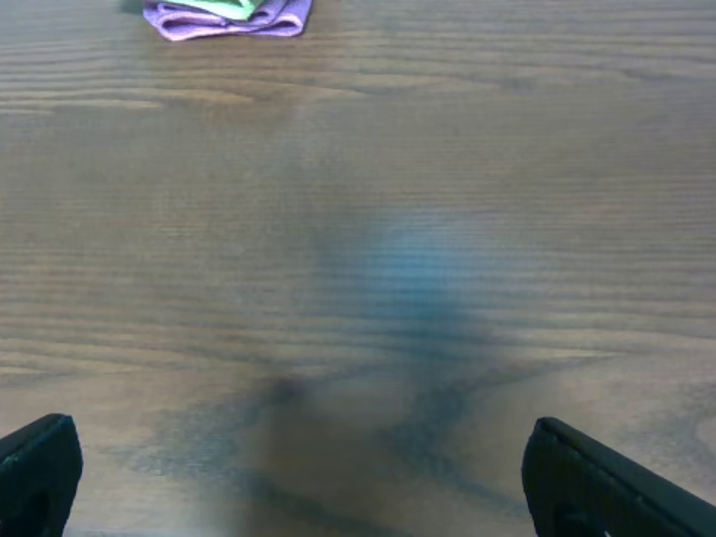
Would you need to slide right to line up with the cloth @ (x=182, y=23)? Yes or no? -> no
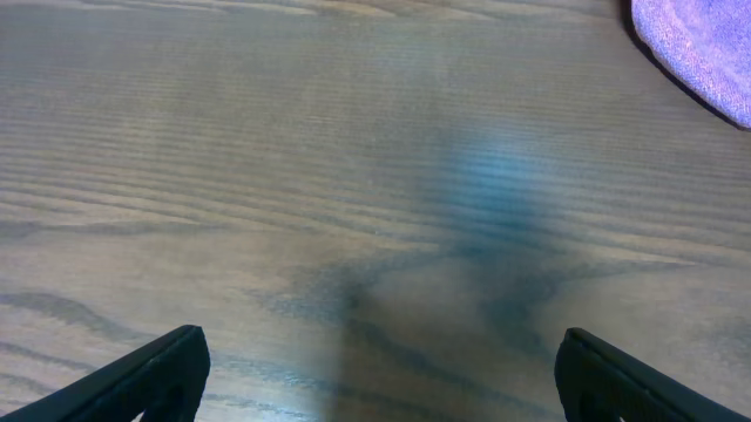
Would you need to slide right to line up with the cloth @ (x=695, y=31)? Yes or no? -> yes
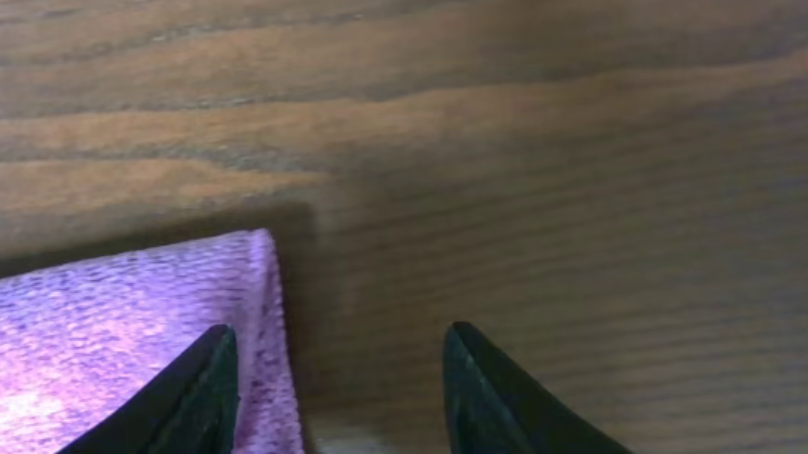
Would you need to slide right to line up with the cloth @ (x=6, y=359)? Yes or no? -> no
